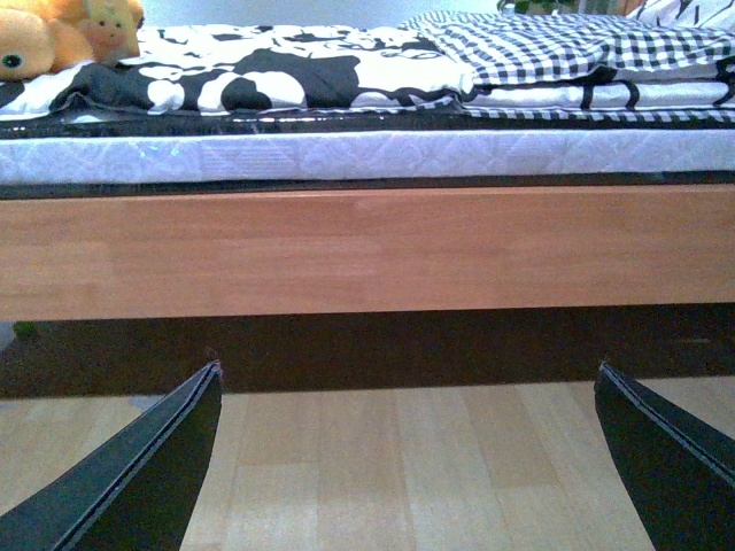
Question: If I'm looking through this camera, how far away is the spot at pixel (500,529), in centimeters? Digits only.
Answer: 63.1

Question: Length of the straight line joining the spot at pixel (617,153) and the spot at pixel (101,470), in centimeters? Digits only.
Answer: 64.2

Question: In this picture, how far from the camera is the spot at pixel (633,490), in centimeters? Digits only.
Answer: 8.8

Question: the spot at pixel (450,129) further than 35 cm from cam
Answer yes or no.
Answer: yes

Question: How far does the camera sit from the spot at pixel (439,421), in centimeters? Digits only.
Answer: 79.7

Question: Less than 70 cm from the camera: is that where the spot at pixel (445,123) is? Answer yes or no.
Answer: yes

